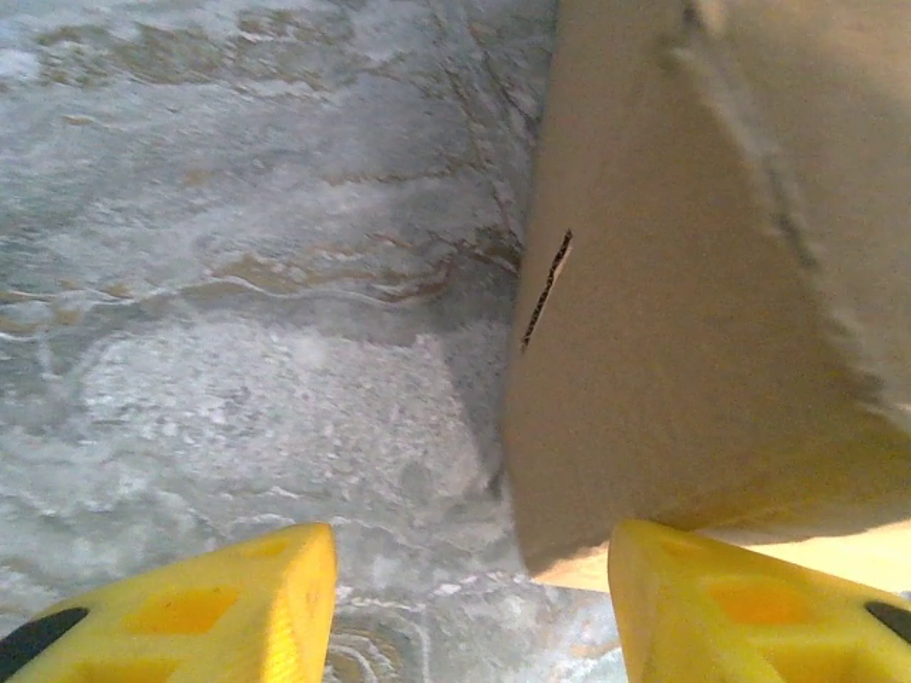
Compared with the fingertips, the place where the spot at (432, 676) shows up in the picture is lower.
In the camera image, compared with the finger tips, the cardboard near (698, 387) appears higher.
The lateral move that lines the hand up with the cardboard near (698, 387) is 0.03 m right.
